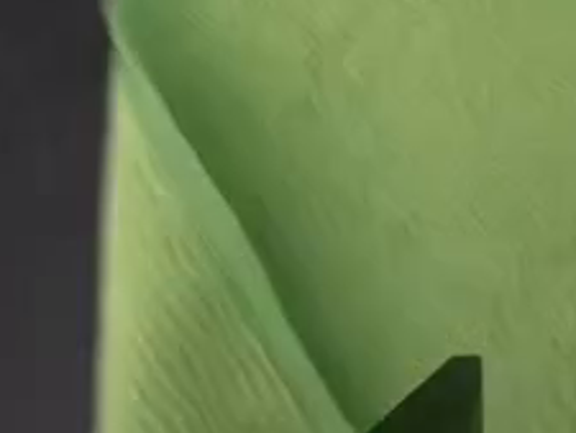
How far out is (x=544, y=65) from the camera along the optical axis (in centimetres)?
12.8

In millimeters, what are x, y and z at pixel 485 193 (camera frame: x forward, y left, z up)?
(130, -31, 4)

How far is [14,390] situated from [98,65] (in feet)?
0.185

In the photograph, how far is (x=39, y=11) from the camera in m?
0.155

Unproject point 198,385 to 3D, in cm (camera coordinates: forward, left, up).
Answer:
(14.1, 1.4, -2.8)

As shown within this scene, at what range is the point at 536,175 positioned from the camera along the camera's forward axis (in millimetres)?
127

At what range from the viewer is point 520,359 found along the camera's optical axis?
0.414 feet

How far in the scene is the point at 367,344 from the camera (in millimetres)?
134

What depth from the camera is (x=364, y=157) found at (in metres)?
0.136

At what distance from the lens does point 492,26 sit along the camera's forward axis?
0.430ft

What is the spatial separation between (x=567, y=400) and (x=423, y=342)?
0.97 inches

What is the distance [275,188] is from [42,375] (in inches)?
1.99

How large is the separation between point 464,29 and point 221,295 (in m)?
0.059

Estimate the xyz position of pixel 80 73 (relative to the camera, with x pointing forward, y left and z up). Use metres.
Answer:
(0.152, 0.033, 0.024)

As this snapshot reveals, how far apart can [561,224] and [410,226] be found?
0.080 ft

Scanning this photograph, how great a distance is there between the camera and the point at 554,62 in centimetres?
12.8

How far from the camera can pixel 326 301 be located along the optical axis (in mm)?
137
